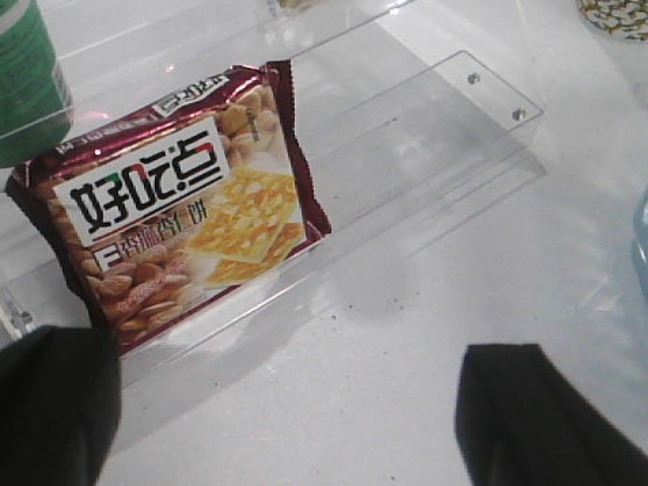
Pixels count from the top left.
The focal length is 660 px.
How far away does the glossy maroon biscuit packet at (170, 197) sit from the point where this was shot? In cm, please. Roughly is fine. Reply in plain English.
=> The camera is separated from the glossy maroon biscuit packet at (170, 197) by 32cm.
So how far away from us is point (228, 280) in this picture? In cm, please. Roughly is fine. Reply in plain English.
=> The camera sees point (228, 280) at a depth of 37cm.
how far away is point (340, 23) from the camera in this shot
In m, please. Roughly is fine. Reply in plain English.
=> The distance from the camera to point (340, 23) is 0.39m.
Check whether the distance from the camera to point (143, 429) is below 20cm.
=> No
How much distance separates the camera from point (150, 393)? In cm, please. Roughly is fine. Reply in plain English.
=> Point (150, 393) is at a depth of 37cm.
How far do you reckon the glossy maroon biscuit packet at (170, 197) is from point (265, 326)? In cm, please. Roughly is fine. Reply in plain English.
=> The vector from the glossy maroon biscuit packet at (170, 197) to point (265, 326) has a length of 11cm.
